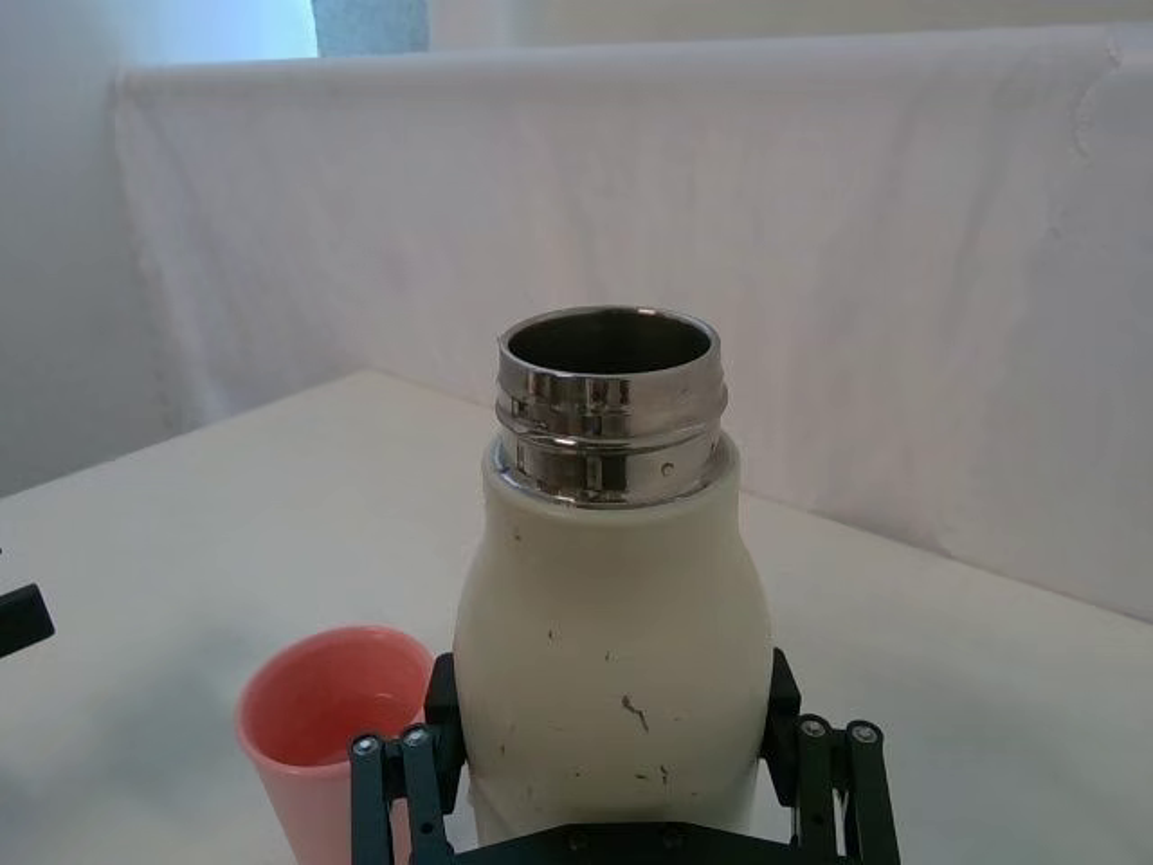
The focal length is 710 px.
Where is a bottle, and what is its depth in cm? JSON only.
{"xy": [615, 647], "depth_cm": 12.4}
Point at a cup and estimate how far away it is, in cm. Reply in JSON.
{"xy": [343, 683], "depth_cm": 27.7}
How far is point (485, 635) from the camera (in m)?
0.136
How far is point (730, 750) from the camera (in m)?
0.138
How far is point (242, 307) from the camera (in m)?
0.838
